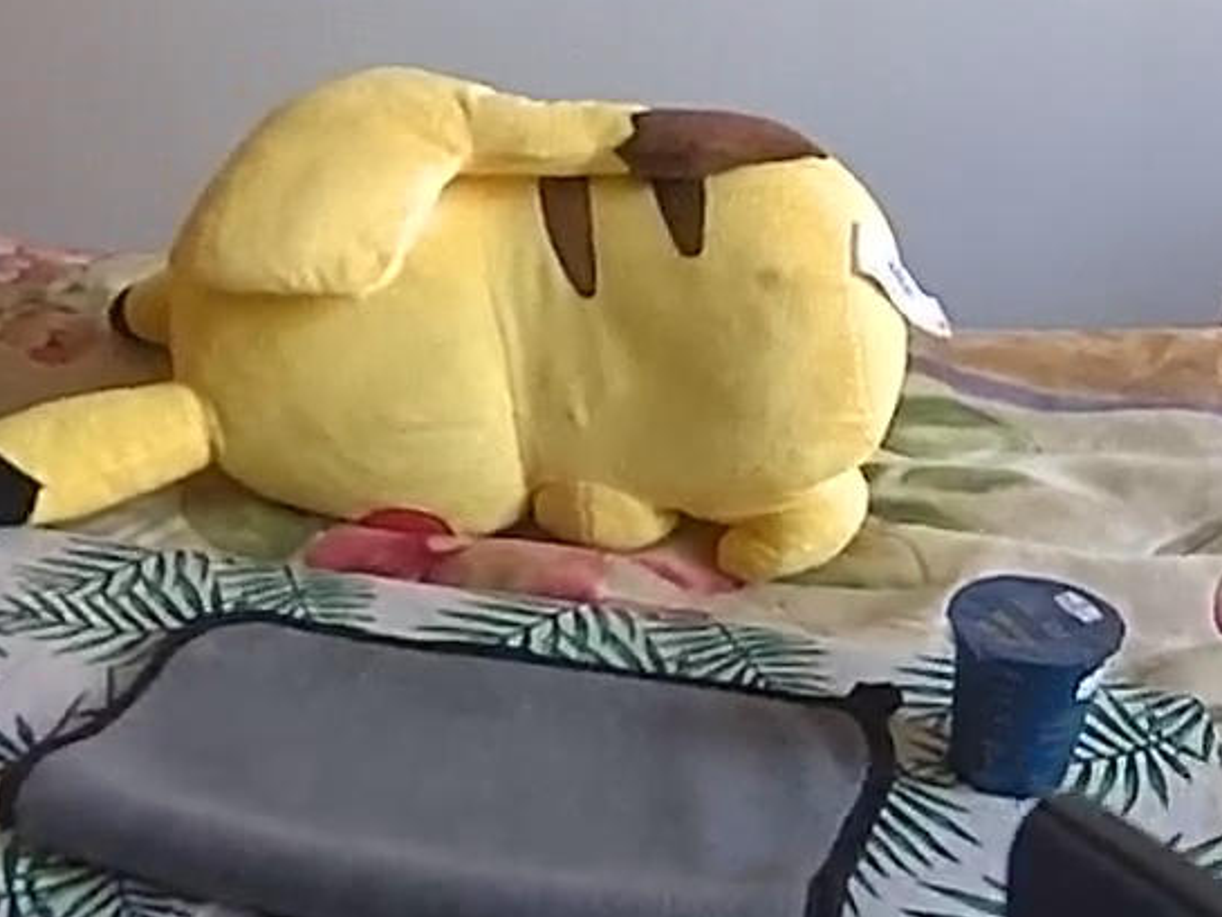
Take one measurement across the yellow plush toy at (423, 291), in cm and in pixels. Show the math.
Actual size ≈ 22.2 cm
Edges: (409, 507), (437, 78)
Size in pixels = √((437 - 409)² + (507 - 78)²) = 430 px
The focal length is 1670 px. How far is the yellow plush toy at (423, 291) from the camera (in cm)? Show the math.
Distance from the camera = focal length · actual size / size in pixels = 1670 · 22.2 / 430 = 86.2 cm
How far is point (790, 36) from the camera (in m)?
1.755
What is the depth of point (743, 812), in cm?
58.5
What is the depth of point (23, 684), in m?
0.682
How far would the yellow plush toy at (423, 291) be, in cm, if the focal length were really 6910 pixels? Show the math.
Distance from the camera = focal length · actual size / size in pixels = 6910 · 22.2 / 430 = 356.7 cm
